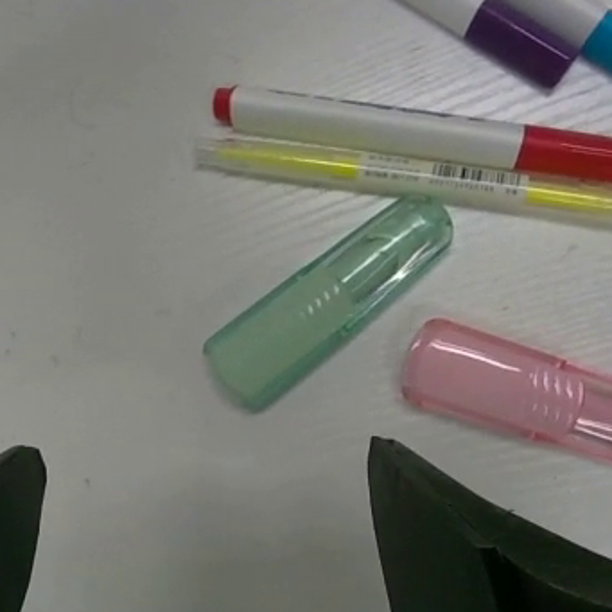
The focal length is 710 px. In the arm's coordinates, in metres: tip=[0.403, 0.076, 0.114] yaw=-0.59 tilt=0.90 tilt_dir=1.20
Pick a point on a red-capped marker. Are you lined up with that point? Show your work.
Red-capped marker: pixel (424, 130)
Where the gripper would land if it went straight down: (287, 423)
Offset right in the picture ≈ 0.045 m
Offset up in the picture ≈ 0.087 m
Picture right, in the arm's axes = (cos(yaw), sin(yaw)) = (cos(-0.59), sin(-0.59)) = (0.831, -0.556)
Picture up, in the arm's axes = (-sin(yaw), cos(yaw)) = (0.556, 0.831)
Move = offset right × picture right + offset up × picture up = 0.045 × (0.831, -0.556) + 0.087 × (0.556, 0.831) = (0.086, 0.047) m
Target = tip + move = (0.403, 0.076) + (0.086, 0.047) = (0.489, 0.123) m
Distance to move = √(0.086² + 0.047²) = 0.098 m
Lined up (within 0.02 m)? 0.098 ≥ 0.02, so no
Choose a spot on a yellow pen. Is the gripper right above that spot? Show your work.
Yellow pen: pixel (460, 185)
Where the gripper would land if it went straight down: (287, 423)
Offset right in the picture ≈ 0.055 m
Offset up in the picture ≈ 0.072 m
Picture right, in the arm's axes = (cos(yaw), sin(yaw)) = (cos(-0.59), sin(-0.59)) = (0.831, -0.556)
Picture up, in the arm's axes = (-sin(yaw), cos(yaw)) = (0.556, 0.831)
Move = offset right × picture right + offset up × picture up = 0.055 × (0.831, -0.556) + 0.072 × (0.556, 0.831) = (0.086, 0.029) m
Target = tip + move = (0.403, 0.076) + (0.086, 0.029) = (0.489, 0.105) m
Distance to move = √(0.086² + 0.029²) = 0.091 m
Lined up (within 0.02 m)? 0.091 ≥ 0.02, so no
